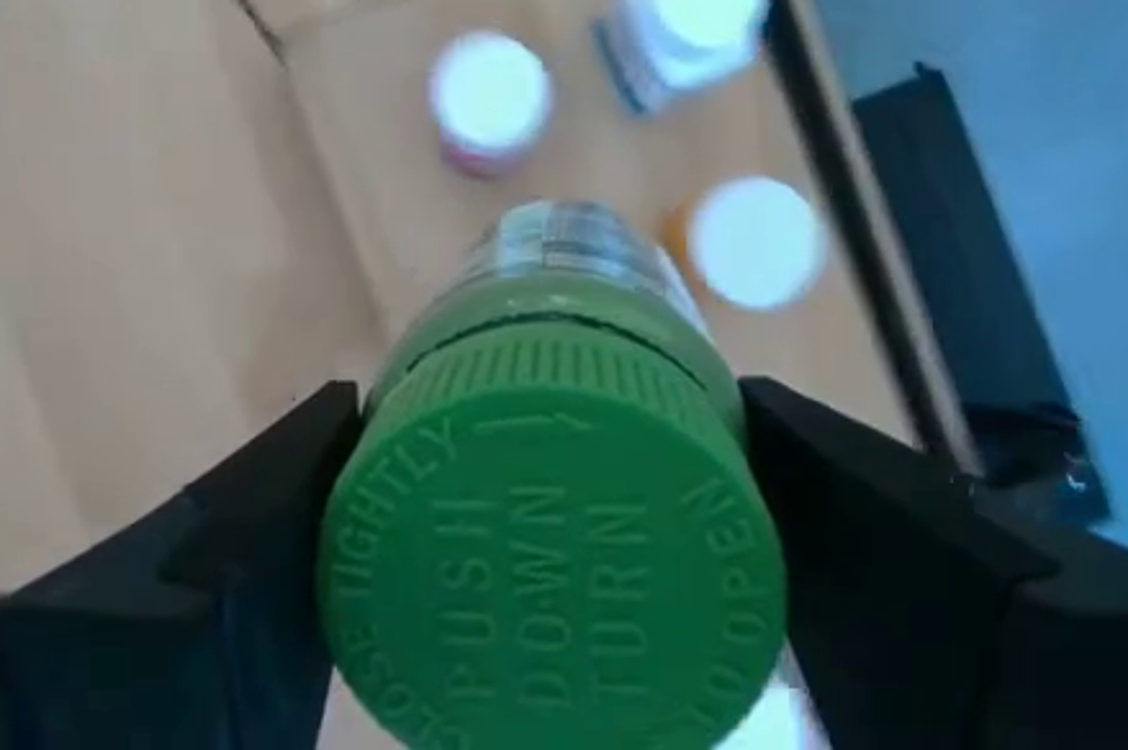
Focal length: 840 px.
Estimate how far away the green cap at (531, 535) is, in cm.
7.5
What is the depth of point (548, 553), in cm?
7.5
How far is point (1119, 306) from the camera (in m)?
1.230
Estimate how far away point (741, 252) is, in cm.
29.1
